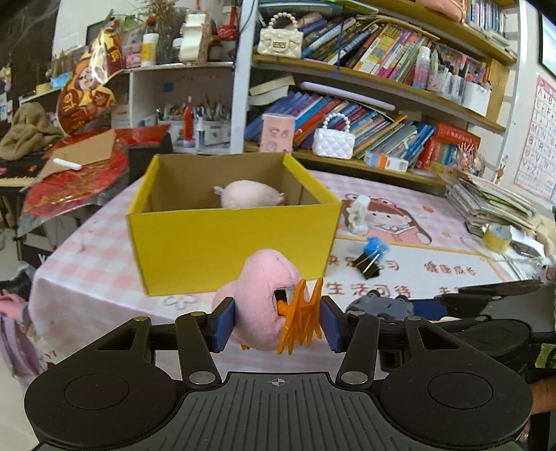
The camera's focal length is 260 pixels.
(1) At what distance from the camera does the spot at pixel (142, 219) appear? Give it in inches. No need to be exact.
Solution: 9
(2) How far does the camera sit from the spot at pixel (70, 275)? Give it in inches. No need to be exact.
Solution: 11
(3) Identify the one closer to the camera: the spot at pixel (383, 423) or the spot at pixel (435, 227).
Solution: spot at pixel (383, 423)
